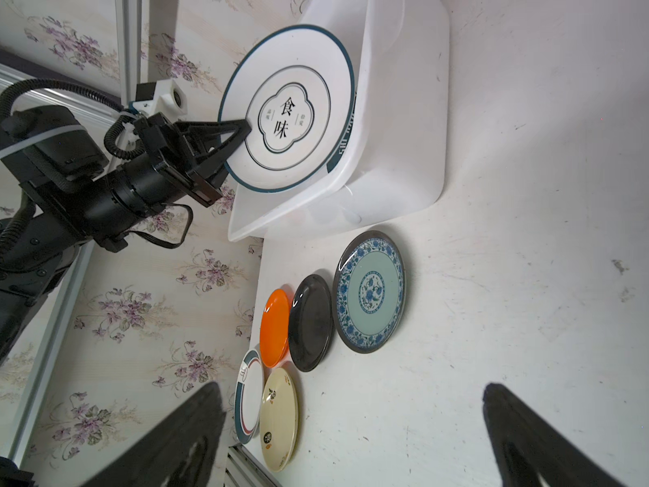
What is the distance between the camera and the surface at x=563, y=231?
199 millimeters.

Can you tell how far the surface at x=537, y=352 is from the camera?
198 millimeters.

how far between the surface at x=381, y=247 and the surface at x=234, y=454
646 millimeters.

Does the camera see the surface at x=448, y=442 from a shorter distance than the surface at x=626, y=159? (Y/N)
N.

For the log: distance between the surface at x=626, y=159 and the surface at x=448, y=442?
257 millimeters.

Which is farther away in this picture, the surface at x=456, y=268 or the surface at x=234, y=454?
The surface at x=234, y=454.

